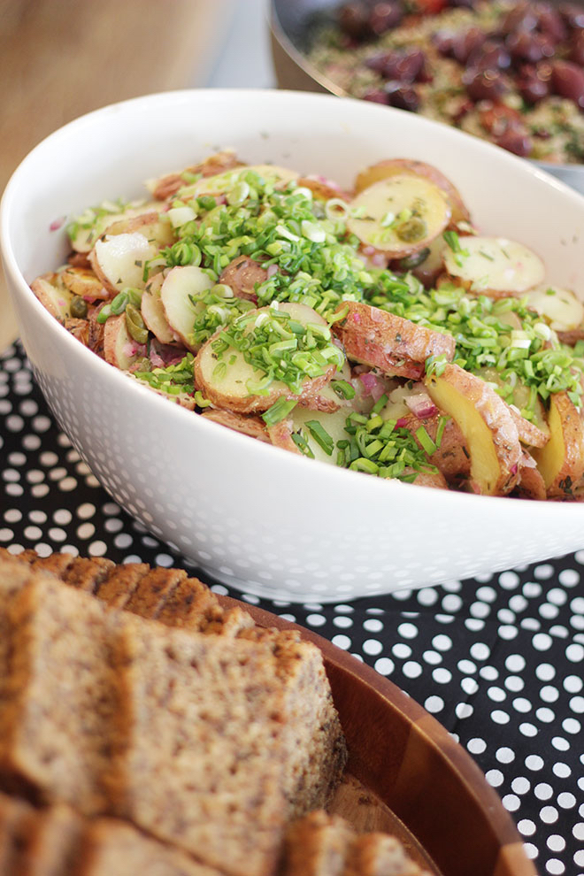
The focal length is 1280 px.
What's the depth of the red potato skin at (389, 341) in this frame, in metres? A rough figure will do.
0.46 m.
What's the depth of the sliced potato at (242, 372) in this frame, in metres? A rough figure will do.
0.45 m.
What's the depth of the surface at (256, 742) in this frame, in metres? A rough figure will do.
0.37 m.
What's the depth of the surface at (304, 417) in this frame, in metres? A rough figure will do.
0.46 m.
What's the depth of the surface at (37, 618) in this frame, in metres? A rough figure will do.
0.35 m.
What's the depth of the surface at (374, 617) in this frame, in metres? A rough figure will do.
0.49 m.
